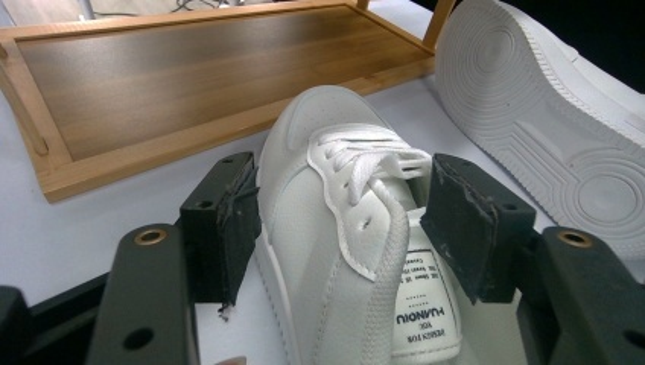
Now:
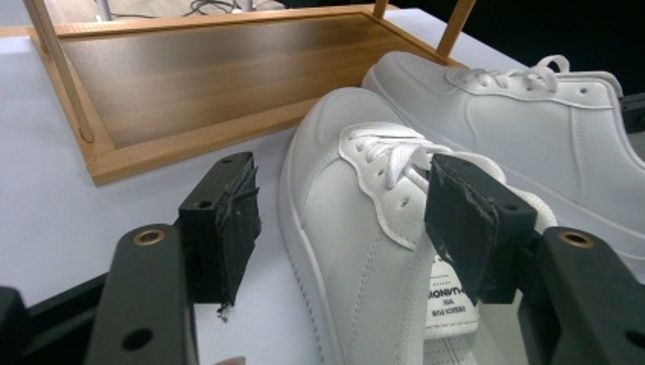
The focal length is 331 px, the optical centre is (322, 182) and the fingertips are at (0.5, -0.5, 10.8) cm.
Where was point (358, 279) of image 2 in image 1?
[319, 309]
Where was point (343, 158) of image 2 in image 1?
[311, 167]
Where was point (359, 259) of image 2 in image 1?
[321, 285]
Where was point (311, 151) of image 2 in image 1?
[280, 158]
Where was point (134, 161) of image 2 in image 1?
[94, 174]
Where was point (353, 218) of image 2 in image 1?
[318, 235]
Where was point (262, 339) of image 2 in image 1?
out of view
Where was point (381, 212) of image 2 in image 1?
[342, 232]
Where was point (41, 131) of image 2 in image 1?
out of view
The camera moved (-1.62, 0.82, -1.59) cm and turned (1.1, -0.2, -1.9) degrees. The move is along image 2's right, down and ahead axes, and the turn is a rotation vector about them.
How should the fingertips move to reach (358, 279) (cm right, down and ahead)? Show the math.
Match in image 1: (319, 309)
Lens distortion: small
Without the rotation = (319, 309) rotated by (-1.1, 0.2, 1.9) degrees = (316, 316)
Shift in x = 316 − 358 = -42 px
Pixels from centre = 316 − 322 = -6 px
Depth = (focal length × move right − pixels from centre × move ahead) ÷ shift = (331 × (-1.62) − (-6) × (-1.59)) ÷ (-42) = (-536.22 − 9.54) ÷ (-42) = -545.76 ÷ (-42) = 13.0 cm
Right of the camera = (x − centre x) × depth ÷ focal length = (358 − 322) × 13.0 ÷ 331 = 1.4 cm
Down from the camera = (y − centre y) × depth ÷ focal length = (279 − 182) × 13.0 ÷ 331 = 3.8 cm
Offset = (right, down, depth) − fingertips = (1.4, 3.8, 13.0) − (0.5, -0.5, 10.8) = (0.9, 4.3, 2.2) cm
Between the fingers? no
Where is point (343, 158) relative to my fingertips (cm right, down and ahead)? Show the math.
Match in image 1: (311, 167)
Lens distortion: small
Without the rotation = (311, 167) rotated by (-1.1, 0.2, 1.9) degrees = (313, 173)
Shift in x = 313 − 343 = -30 px
Pixels from centre = 313 − 322 = -9 px
Depth = (focal length × move right − pixels from centre × move ahead) ÷ shift = (331 × (-1.62) − (-9) × (-1.59)) ÷ (-30) = (-536.22 − 14.31) ÷ (-30) = -550.53 ÷ (-30) = 18.4 cm
Right of the camera = (x − centre x) × depth ÷ focal length = (343 − 322) × 18.4 ÷ 331 = 1.2 cm
Down from the camera = (y − centre y) × depth ÷ focal length = (158 − 182) × 18.4 ÷ 331 = -1.3 cm
Offset = (right, down, depth) − fingertips = (1.2, -1.3, 18.4) − (0.5, -0.5, 10.8) = (0.7, -0.8, 7.6) cm
Between the fingers? no
